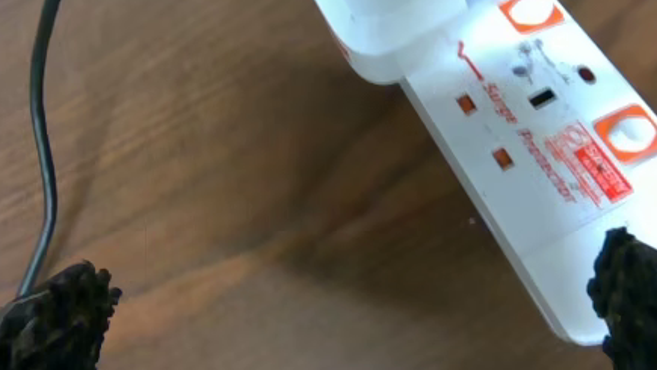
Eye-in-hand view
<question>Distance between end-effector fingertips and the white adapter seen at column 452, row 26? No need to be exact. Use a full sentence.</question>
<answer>The gap from the gripper tips to the white adapter seen at column 452, row 26 is around 98mm.</answer>
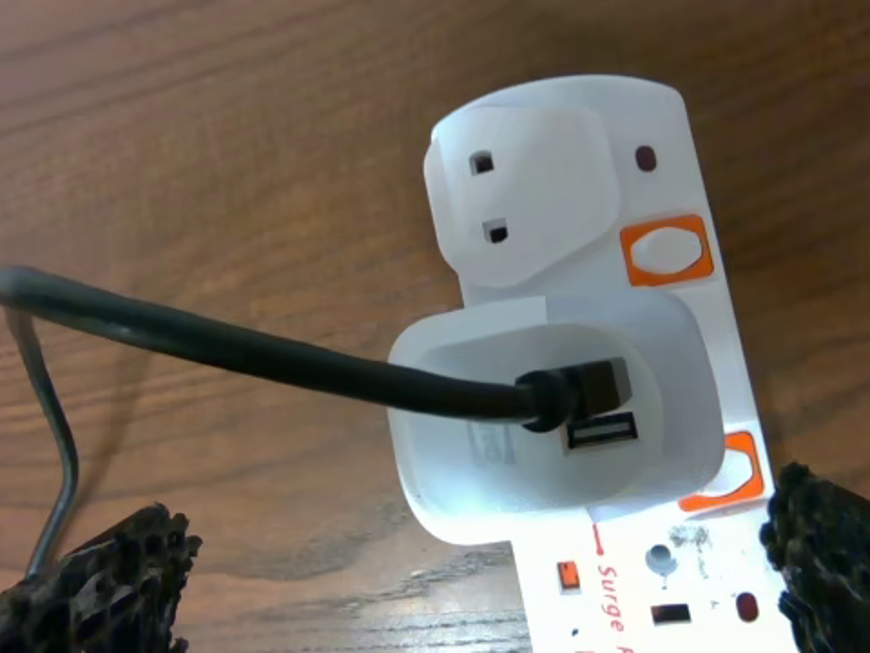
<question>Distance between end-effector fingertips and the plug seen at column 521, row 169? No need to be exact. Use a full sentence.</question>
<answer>The gap from the gripper tips to the plug seen at column 521, row 169 is around 93mm.</answer>
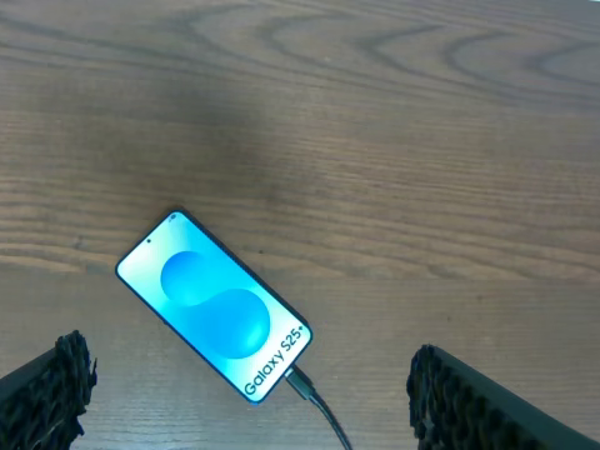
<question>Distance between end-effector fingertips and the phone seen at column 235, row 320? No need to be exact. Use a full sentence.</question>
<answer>The gap from the gripper tips to the phone seen at column 235, row 320 is around 233mm.</answer>
